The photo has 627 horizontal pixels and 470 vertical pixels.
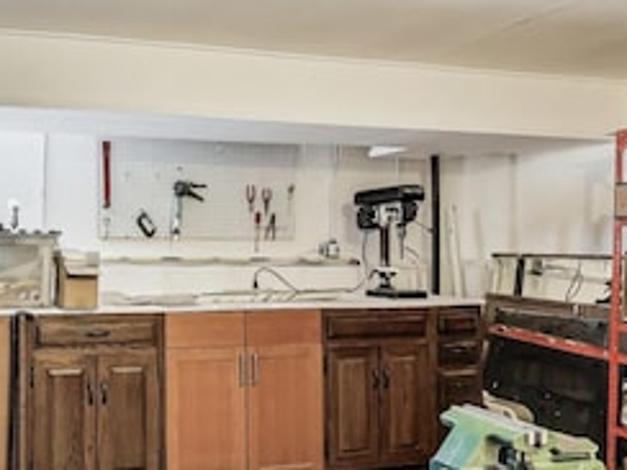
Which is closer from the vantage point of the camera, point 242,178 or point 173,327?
point 173,327

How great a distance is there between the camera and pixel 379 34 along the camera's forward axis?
3.13 m

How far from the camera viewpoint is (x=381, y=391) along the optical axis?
3.84m

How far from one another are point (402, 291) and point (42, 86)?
102 inches

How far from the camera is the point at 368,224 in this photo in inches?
181

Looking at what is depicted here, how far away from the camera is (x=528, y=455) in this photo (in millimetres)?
1213

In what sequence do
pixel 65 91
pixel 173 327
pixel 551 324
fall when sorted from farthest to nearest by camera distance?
pixel 551 324 > pixel 173 327 > pixel 65 91

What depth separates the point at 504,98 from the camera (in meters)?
3.89

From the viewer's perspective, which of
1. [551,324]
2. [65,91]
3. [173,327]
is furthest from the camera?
[551,324]

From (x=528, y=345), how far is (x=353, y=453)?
1.04m

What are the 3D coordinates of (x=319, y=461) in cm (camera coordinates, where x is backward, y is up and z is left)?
(-362, -117, -2)

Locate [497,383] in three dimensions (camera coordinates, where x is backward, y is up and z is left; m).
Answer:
(-4.04, -0.82, -0.91)

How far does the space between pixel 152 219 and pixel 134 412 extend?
1.23m

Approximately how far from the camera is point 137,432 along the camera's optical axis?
3.14 metres

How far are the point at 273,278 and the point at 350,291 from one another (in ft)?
1.74

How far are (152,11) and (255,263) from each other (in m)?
1.96

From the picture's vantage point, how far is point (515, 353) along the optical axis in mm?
4015

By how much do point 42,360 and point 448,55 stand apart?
2288 mm

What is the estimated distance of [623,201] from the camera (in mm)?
3535

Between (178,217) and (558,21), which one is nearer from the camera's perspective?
(558,21)

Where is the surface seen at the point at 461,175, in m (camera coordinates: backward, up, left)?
(-4.98, 0.35, -0.86)

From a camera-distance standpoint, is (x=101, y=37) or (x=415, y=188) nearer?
(x=101, y=37)

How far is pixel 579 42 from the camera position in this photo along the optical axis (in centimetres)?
347
